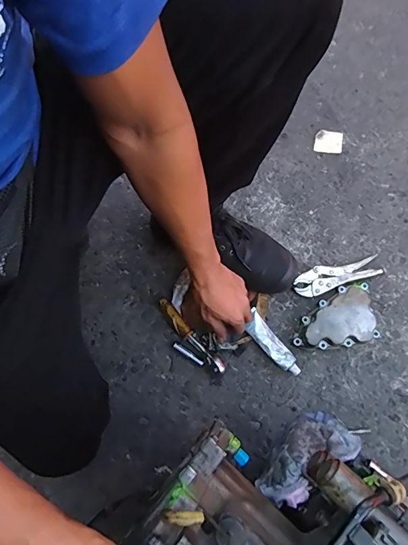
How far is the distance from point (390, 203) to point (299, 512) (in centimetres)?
58.7

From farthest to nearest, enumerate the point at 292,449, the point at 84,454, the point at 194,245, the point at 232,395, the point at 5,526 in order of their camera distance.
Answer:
the point at 232,395
the point at 84,454
the point at 292,449
the point at 194,245
the point at 5,526

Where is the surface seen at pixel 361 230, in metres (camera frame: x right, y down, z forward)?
(0.314, -0.084, 0.774)

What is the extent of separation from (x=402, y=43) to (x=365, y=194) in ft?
1.216

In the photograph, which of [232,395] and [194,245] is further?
[232,395]

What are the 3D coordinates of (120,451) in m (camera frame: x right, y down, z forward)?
(-0.147, 0.315, 0.686)

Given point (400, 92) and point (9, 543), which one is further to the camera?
point (400, 92)

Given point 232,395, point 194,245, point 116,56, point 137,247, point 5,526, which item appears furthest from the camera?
point 137,247

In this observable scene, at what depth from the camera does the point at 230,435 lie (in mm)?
507

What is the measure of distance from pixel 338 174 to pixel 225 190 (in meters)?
0.350

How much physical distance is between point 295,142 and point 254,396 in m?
0.521

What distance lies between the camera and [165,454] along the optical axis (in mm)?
679

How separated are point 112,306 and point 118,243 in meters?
0.127

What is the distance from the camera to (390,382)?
701 millimetres

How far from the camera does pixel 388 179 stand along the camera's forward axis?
2.614ft

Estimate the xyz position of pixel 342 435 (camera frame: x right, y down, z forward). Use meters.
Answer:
(0.200, 0.235, 0.563)

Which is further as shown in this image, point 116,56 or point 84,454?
point 84,454

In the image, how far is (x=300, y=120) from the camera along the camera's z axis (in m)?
0.833

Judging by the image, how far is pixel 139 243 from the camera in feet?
2.556

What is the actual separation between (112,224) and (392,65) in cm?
69.9

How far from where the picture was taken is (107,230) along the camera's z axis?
785 mm

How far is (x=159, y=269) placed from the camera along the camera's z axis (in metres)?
0.768

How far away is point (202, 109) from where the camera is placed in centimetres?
39.6
